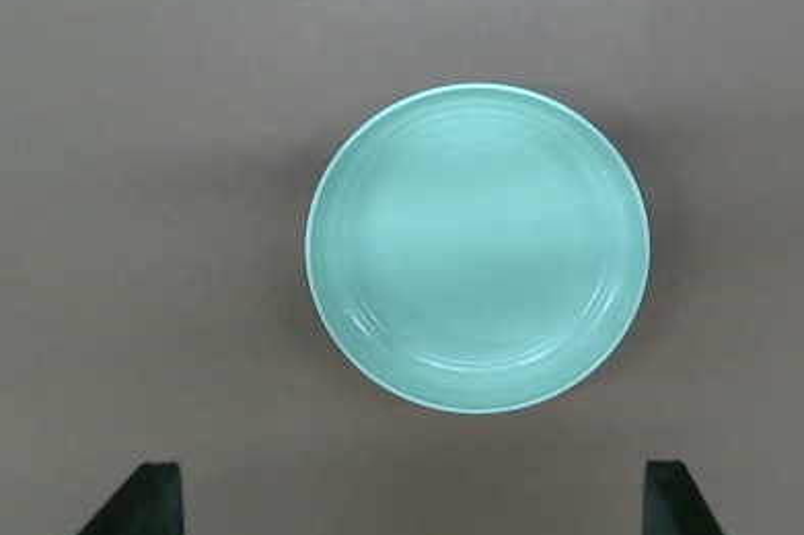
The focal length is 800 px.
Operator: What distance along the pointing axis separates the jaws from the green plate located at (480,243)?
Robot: Something like 315 millimetres.
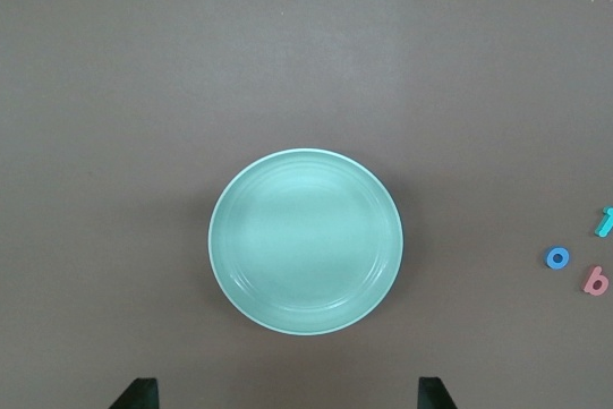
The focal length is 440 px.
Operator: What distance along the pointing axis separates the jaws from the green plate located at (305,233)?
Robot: Something like 304 millimetres.
